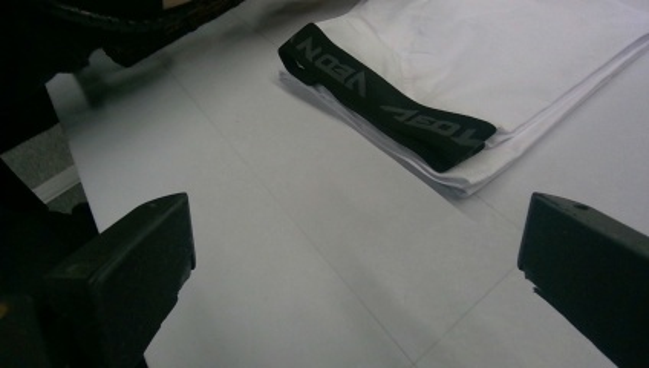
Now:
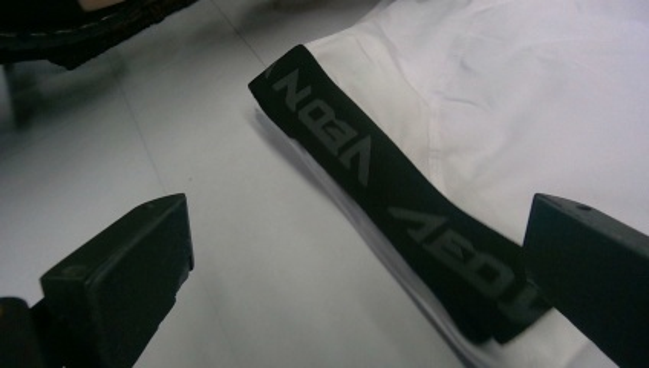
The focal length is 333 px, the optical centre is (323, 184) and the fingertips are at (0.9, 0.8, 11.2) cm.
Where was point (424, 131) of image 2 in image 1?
[398, 69]
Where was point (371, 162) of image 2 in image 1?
[366, 84]
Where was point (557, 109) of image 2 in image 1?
[483, 51]
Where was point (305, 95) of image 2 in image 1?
[317, 52]
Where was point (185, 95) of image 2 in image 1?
[224, 73]
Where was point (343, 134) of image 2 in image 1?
[346, 71]
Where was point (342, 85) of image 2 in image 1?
[341, 46]
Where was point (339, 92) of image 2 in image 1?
[340, 49]
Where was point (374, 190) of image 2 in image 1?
[370, 98]
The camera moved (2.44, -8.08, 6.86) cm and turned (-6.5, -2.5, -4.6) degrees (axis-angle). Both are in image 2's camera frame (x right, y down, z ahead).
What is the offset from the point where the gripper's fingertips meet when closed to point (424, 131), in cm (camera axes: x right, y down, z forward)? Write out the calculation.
Same point in image 1: (398, 69)
Lens distortion: small
Corrected for the turn = (398, 69) rotated by (6.5, 2.5, 4.6) degrees = (428, 31)
Shift in y = 31 - 131 = -100 px
Pixels from centre = 31 - 184 = -153 px
Depth = (focal length * move down - pixels from centre * move ahead) / shift = (333 * (-8.08) - (-153) * 6.86) / (-100) = (-2690.64 - (-1049.58)) / (-100) = -1641.06 / (-100) = 16.4 cm
Right of the camera = (x - centre x) * depth / focal length = (424 - 323) * 16.4 / 333 = 5.0 cm
Down from the camera = (y - centre y) * depth / focal length = (131 - 184) * 16.4 / 333 = -2.6 cm
Offset = (right, down, depth) - fingertips = (5.0, -2.6, 16.4) - (0.9, 0.8, 11.2) = (4.1, -3.4, 5.2) cm
Would closing now pinch that exact spot? no
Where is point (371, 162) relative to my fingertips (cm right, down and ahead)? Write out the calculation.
Same point in image 1: (366, 84)
Lens distortion: small
Corrected for the turn = (366, 84) rotated by (6.5, 2.5, 4.6) degrees = (393, 45)
Shift in y = 45 - 162 = -117 px
Pixels from centre = 45 - 184 = -139 px
Depth = (focal length * move down - pixels from centre * move ahead) / shift = (333 * (-8.08) - (-139) * 6.86) / (-117) = (-2690.64 - (-953.54)) / (-117) = -1737.1 / (-117) = 14.8 cm
Right of the camera = (x - centre x) * depth / focal length = (371 - 323) * 14.8 / 333 = 2.1 cm
Down from the camera = (y - centre y) * depth / focal length = (162 - 184) * 14.8 / 333 = -1.0 cm
Offset = (right, down, depth) - fingertips = (2.1, -1.0, 14.8) - (0.9, 0.8, 11.2) = (1.2, -1.8, 3.6) cm
Would closing now pinch that exact spot? no
